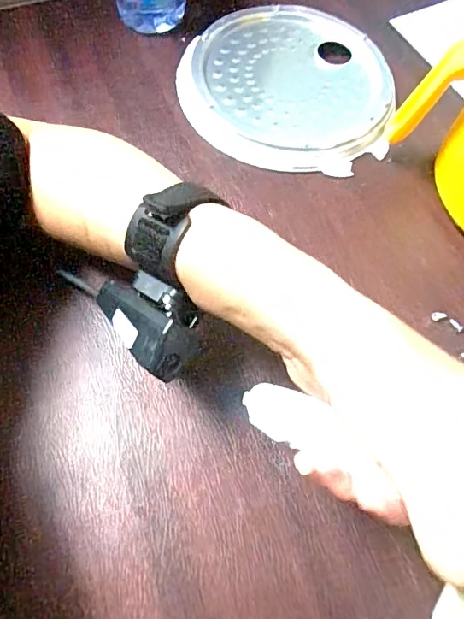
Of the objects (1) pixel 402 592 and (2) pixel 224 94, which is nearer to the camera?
(1) pixel 402 592

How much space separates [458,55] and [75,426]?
361 mm

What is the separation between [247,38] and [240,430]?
1.154ft

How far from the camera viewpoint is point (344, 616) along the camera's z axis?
1.001 ft

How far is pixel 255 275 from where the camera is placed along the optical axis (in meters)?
0.23

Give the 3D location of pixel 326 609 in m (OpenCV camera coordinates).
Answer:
(0.049, 0.161, 0.306)

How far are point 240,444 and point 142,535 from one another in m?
0.08

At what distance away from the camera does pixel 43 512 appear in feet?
0.98

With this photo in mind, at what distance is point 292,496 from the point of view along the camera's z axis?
31.9 cm

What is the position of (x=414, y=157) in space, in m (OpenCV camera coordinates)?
(0.155, -0.133, 0.424)

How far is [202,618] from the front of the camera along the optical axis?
29.5cm

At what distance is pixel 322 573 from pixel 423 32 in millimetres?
515

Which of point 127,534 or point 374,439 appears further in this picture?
point 127,534

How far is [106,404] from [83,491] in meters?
0.05

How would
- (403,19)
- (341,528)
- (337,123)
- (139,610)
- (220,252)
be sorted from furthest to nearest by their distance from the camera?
(403,19), (337,123), (341,528), (139,610), (220,252)

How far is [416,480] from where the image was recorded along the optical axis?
0.656 ft

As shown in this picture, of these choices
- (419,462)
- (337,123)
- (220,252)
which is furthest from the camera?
(337,123)

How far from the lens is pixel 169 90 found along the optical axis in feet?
1.41

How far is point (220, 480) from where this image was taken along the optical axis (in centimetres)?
31.9

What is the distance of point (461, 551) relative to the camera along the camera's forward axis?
0.19 meters

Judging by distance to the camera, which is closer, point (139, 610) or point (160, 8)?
point (139, 610)

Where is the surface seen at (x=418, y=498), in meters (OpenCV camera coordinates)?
(0.065, 0.066, 0.198)

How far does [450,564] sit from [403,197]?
300 mm
